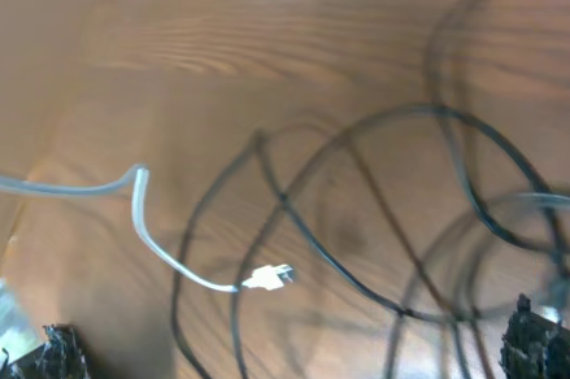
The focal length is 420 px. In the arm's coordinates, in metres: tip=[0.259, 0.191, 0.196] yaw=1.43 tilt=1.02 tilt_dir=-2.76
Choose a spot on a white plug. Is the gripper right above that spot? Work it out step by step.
White plug: pixel (268, 278)
Going straight down, the gripper lands at: (505, 372)
Offset right in the picture ≈ -0.180 m
Offset up in the picture ≈ 0.080 m
Picture right, in the arm's axes = (cos(yaw), sin(yaw)) = (cos(1.43), sin(1.43)) = (0.140, 0.990)
Picture up, in the arm's axes = (-sin(yaw), cos(yaw)) = (-0.990, 0.140)
Move = offset right × picture right + offset up × picture up = -0.180 × (0.140, 0.990) + 0.080 × (-0.990, 0.140) = (-0.104, -0.167) m
Target = tip + move = (0.259, 0.191) + (-0.104, -0.167) = (0.155, 0.024) m
Length of the move = √((-0.104)² + (-0.167)²) = 0.197 m
Lined up (within 0.02 m)? 0.197 ≥ 0.02, so no
